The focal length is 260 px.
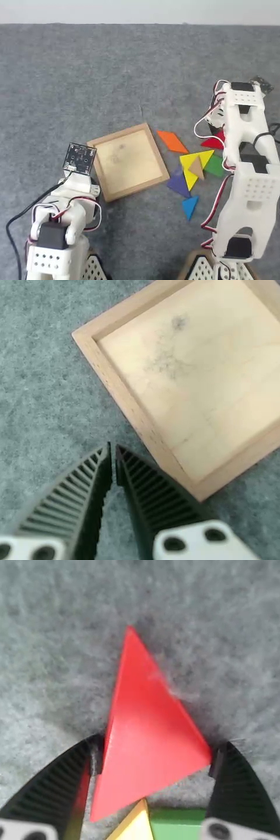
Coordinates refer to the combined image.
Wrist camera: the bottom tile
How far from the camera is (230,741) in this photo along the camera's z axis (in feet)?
0.374

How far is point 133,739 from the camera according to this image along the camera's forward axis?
0.107 metres

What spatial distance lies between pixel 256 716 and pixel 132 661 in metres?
0.053

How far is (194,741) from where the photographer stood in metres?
0.109

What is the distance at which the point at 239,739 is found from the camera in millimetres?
114

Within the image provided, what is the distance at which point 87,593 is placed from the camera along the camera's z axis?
86 mm

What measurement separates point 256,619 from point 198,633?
0.061ft

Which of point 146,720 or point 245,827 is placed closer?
point 245,827

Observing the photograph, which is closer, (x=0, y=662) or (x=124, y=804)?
(x=0, y=662)

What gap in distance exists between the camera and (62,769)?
9.6cm

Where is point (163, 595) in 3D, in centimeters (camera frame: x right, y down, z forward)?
(0.7, -3.4, 8.7)

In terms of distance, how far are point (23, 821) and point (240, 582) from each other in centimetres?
9.7

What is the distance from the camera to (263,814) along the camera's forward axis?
0.083 meters

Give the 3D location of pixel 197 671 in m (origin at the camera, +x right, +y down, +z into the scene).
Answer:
(0.021, -0.010, 0.099)

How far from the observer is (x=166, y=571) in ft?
0.274

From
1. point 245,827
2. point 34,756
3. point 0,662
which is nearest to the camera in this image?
point 245,827

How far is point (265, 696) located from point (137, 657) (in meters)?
0.051

